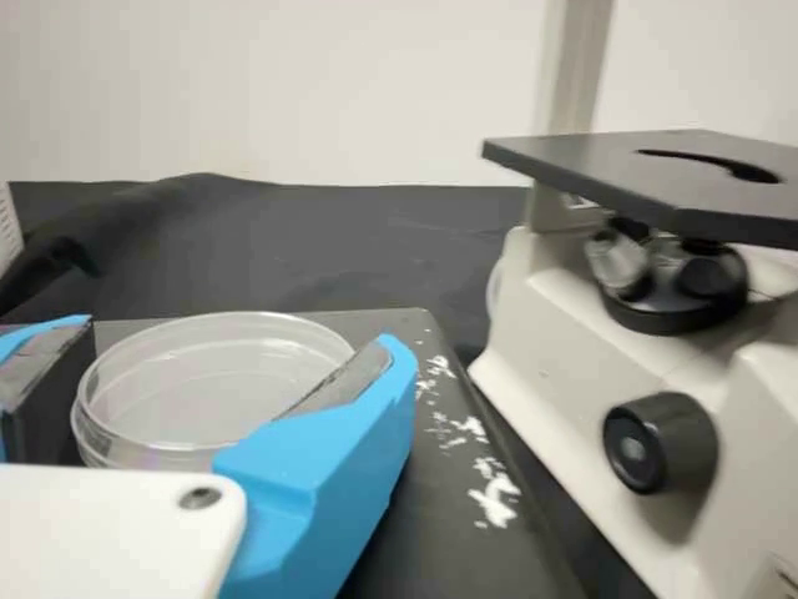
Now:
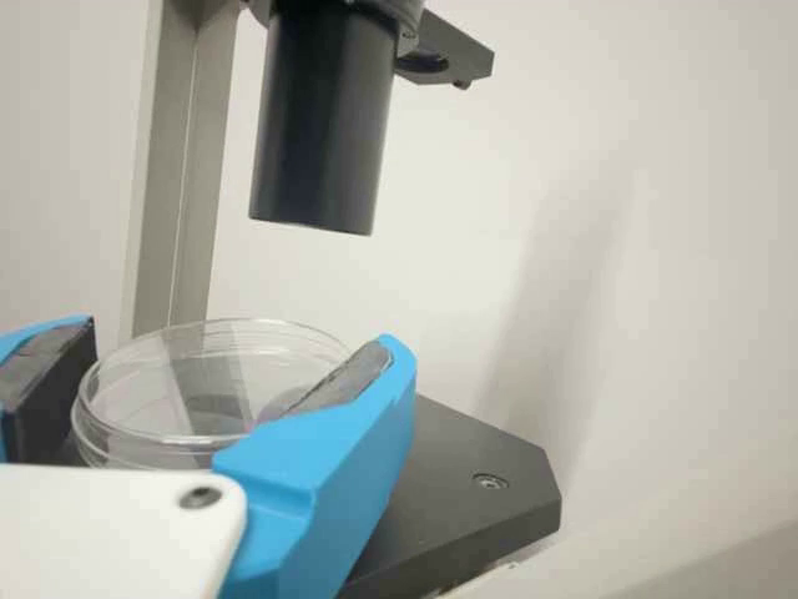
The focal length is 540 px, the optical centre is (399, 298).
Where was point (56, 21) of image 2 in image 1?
out of view
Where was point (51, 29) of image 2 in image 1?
out of view
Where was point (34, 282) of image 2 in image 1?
[372, 185]
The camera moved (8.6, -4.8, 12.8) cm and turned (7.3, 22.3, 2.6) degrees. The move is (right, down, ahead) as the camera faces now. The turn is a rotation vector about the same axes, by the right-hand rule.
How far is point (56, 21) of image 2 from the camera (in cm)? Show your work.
Match in image 1: out of view, so can't triangulate
Depth by eye ≈ 67.4 cm
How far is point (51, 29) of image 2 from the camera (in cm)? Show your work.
Match in image 1: out of view, so can't triangulate
Depth by eye ≈ 67.7 cm
